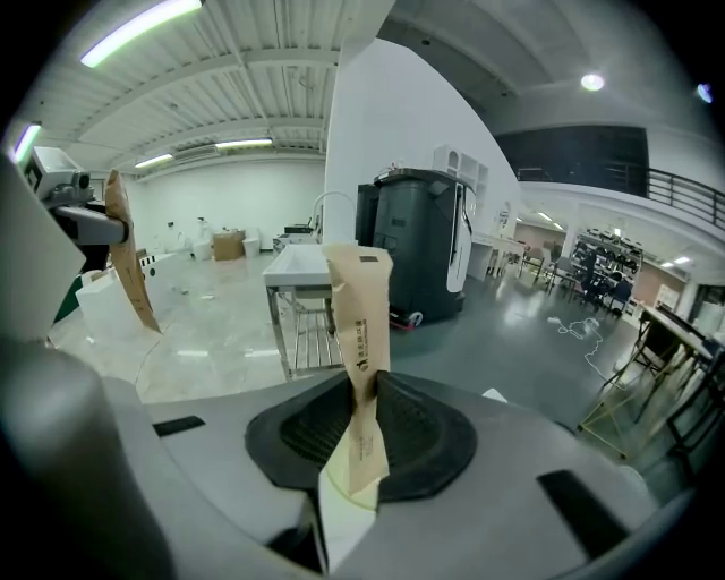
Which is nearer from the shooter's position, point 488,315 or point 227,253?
point 488,315

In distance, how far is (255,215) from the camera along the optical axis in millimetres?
3892

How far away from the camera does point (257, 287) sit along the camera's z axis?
230.1 cm

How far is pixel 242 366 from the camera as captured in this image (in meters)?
1.04

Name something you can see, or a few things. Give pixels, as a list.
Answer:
- printed paper sleeve (360, 298)

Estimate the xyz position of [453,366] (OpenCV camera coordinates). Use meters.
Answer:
(0.510, 0.467, 0.877)

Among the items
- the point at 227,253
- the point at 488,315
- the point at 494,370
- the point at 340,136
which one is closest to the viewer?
the point at 494,370

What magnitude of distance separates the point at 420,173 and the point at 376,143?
1403 mm

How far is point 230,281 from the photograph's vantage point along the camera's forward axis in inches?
93.88

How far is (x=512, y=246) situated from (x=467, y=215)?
9.141 feet

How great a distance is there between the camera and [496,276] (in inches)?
116.63

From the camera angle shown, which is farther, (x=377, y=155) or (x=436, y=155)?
(x=436, y=155)

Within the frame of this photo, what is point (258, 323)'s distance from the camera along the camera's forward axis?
1.53 meters

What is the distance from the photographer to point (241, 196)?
3.59m

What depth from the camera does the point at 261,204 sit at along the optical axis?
382.7 cm

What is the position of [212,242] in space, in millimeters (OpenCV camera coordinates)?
(-3846, -1085, 3360)

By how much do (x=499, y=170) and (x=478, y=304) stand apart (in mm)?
2890

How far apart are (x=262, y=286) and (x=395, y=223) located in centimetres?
222.4
